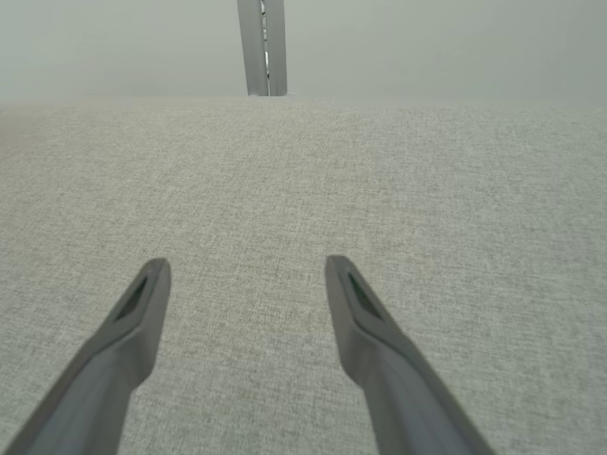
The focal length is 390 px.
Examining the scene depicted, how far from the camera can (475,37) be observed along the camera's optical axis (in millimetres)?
622

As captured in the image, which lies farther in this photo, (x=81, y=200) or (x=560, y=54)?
(x=560, y=54)

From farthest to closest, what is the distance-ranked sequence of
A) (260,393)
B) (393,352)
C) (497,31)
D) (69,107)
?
(497,31) → (69,107) → (260,393) → (393,352)

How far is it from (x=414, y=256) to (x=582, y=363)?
0.232ft

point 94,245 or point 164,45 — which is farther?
point 164,45

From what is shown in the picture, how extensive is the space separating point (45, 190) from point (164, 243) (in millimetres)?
115

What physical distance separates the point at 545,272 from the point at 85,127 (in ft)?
1.12

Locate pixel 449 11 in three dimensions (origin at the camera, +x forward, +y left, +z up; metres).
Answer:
(0.603, -0.206, 0.310)

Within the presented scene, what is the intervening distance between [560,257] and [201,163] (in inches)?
7.90

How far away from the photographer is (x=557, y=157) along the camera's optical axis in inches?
10.17

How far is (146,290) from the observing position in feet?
0.29

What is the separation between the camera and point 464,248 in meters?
0.20

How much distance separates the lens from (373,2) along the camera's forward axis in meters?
0.60

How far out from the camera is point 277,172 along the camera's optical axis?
24.7 centimetres

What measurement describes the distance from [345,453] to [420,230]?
114 millimetres

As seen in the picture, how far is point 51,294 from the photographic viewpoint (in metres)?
0.17

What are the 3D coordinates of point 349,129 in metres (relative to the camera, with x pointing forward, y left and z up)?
(0.295, -0.032, 0.071)

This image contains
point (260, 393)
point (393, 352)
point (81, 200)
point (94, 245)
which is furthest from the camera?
point (81, 200)

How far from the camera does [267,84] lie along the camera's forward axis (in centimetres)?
69.8

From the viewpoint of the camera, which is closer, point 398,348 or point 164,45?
point 398,348

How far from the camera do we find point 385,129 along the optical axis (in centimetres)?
29.3

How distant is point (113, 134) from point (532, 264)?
297mm

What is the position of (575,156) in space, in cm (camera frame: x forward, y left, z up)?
(26.0, -16.0, 4.2)
